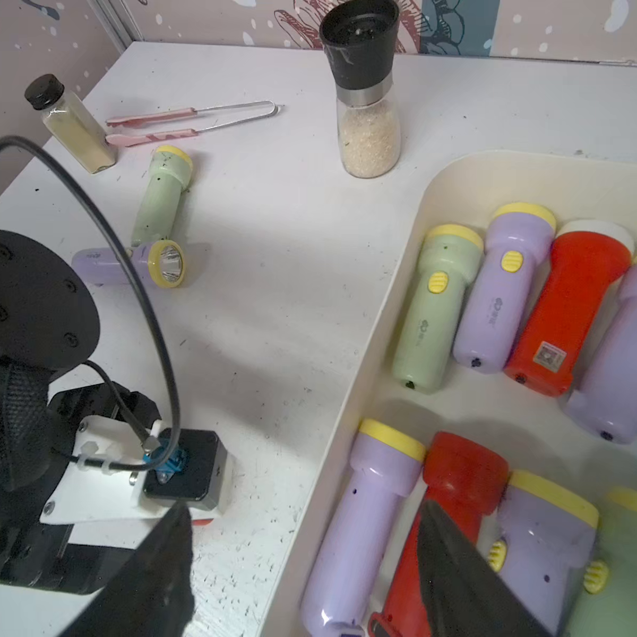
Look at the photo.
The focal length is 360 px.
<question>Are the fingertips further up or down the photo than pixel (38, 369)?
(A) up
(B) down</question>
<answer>B</answer>
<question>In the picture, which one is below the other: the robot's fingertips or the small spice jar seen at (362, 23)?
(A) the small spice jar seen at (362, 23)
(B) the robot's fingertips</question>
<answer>B</answer>
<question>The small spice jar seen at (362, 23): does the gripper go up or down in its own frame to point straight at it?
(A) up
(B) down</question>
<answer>A</answer>
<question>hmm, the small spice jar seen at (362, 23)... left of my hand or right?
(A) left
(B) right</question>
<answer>B</answer>
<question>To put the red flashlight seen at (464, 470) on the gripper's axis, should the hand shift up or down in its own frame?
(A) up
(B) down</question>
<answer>B</answer>
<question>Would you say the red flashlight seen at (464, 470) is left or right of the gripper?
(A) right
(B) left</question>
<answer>A</answer>
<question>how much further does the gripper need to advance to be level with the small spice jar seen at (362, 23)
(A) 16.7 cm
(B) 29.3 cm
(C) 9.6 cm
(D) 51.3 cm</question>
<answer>B</answer>
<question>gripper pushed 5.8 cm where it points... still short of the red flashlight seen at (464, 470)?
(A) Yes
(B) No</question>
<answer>A</answer>
